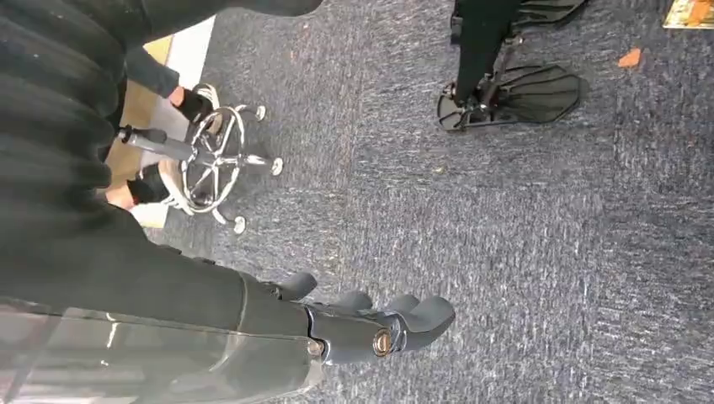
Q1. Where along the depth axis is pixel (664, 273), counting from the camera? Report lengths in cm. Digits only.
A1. 59

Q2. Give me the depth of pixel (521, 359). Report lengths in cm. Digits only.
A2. 68

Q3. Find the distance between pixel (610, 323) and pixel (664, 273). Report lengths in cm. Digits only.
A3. 12

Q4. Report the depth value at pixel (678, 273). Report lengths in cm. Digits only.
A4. 58

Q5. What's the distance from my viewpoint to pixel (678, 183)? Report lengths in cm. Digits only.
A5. 61

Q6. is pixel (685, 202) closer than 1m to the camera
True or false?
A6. true

